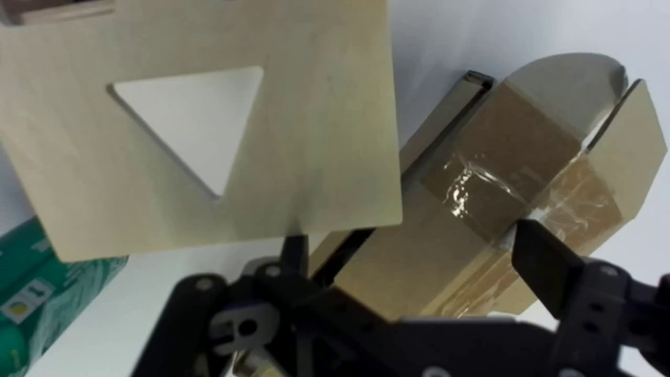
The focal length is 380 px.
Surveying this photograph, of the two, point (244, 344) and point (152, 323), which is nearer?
point (244, 344)

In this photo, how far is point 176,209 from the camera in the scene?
5.35 inches

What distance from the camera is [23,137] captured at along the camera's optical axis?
0.122 m

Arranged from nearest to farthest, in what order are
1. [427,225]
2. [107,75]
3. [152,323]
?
[107,75], [427,225], [152,323]

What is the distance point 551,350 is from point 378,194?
0.074 metres

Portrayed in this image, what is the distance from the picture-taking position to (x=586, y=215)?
0.544 feet

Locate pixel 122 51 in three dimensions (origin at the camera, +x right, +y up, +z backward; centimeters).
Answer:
(-6.4, 4.1, -11.4)

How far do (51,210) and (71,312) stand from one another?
127mm

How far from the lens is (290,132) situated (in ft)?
0.418

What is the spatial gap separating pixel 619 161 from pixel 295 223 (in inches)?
5.34

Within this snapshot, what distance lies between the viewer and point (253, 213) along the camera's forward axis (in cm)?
13.8

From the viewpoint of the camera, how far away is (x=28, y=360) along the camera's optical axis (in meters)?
0.187

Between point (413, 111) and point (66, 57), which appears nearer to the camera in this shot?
point (66, 57)

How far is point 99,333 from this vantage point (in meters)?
0.318

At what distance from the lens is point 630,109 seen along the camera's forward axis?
0.495ft

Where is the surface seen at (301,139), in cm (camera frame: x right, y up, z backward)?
(-1.2, 1.7, -12.9)

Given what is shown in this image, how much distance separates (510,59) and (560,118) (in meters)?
0.112

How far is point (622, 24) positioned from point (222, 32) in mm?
241

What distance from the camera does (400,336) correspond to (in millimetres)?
80

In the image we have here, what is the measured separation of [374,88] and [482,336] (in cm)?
7.8

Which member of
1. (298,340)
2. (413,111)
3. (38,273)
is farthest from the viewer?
(413,111)

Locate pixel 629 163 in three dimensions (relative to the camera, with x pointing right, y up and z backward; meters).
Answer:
(0.125, 0.012, -0.164)

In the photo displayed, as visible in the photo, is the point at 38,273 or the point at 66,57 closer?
the point at 66,57
